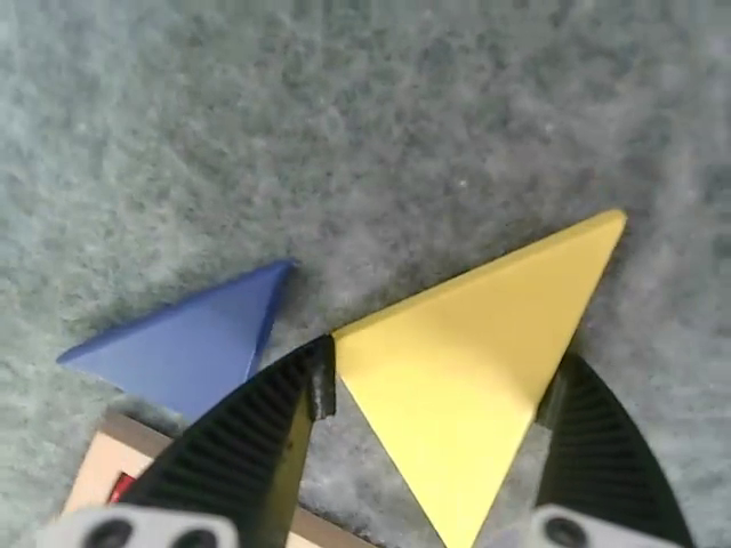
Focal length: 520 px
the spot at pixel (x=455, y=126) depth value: 99 millimetres
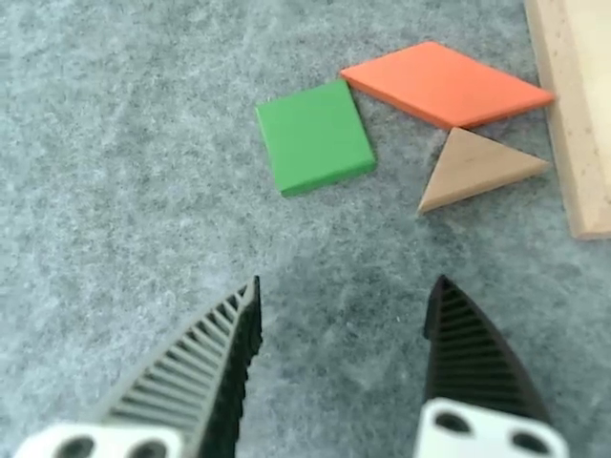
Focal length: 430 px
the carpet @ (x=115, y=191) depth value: 151 millimetres
